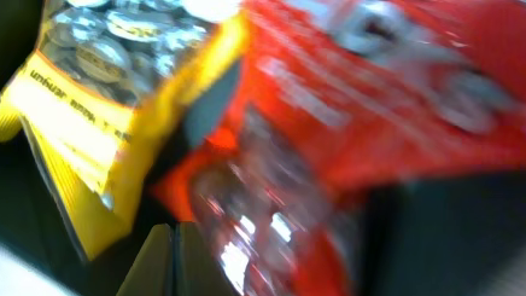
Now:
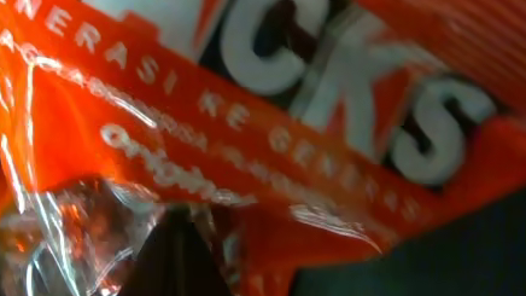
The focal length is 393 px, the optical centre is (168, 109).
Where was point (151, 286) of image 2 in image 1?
on the gripper
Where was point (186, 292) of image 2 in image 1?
on the gripper
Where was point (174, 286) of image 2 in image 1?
on the gripper
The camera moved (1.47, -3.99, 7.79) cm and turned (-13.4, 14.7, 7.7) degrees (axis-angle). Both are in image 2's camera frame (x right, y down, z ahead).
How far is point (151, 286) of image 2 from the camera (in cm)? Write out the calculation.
Same point in image 1: it moves with the camera, so can't triangulate
Estimated depth ≈ 6.6 cm
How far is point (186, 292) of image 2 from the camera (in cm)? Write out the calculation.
Same point in image 1: it moves with the camera, so can't triangulate
Estimated depth ≈ 6.4 cm
